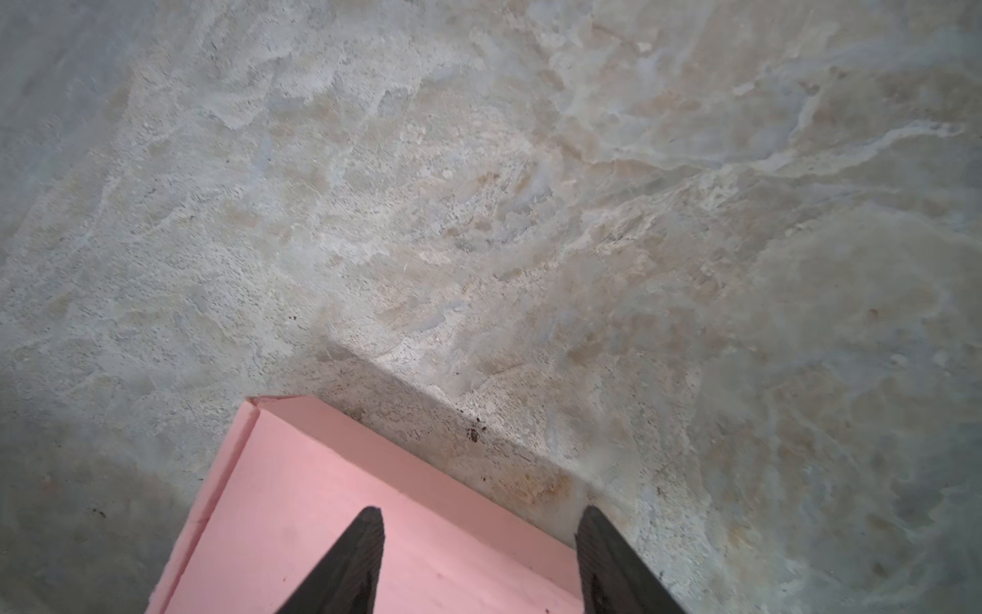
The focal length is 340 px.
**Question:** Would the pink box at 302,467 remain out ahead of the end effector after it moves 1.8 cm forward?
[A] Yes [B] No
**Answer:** [A] Yes

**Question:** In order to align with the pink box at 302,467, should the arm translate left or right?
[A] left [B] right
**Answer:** [A] left

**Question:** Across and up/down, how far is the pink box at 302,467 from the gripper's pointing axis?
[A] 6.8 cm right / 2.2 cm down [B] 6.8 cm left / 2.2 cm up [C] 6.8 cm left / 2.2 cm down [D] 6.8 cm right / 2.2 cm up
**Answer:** [C] 6.8 cm left / 2.2 cm down

